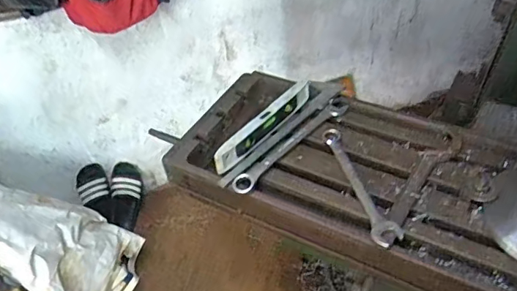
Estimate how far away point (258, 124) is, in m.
0.77
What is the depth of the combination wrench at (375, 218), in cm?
70.1
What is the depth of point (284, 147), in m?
0.77
